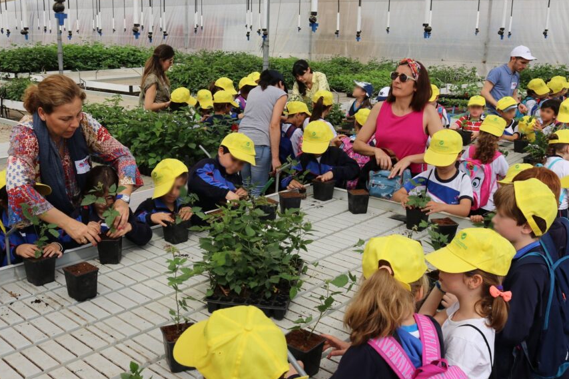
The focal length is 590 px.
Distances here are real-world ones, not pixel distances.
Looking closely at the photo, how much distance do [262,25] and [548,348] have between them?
13242mm

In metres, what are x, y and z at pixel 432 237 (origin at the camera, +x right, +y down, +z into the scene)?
(0.82, 0.27, 3.27)

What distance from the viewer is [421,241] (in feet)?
12.4

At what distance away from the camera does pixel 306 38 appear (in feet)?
76.0

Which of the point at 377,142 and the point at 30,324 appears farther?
the point at 377,142

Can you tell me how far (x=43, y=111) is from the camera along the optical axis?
3146 mm

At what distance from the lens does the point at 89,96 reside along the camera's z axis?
13.8 metres

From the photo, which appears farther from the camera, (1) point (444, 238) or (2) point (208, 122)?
(2) point (208, 122)

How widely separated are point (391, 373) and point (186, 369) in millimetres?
891

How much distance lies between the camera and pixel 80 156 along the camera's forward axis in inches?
136

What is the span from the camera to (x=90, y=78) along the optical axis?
17.0 metres

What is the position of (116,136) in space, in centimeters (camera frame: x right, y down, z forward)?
(-193, -61, 682)

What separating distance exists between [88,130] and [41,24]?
109 ft

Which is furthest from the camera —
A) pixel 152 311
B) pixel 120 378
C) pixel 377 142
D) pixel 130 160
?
pixel 377 142

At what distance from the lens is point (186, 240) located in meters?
3.76

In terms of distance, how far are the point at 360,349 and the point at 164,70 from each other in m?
5.34

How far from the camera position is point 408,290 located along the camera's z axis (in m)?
2.15

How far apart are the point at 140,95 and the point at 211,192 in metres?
3.49

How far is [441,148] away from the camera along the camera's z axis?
4.17 metres

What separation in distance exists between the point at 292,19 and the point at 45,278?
71.8ft

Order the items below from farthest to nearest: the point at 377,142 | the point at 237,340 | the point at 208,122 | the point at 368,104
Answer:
the point at 368,104
the point at 208,122
the point at 377,142
the point at 237,340

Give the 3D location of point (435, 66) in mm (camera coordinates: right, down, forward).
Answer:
(4344, -3529, 16990)

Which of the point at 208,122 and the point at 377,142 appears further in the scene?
the point at 208,122
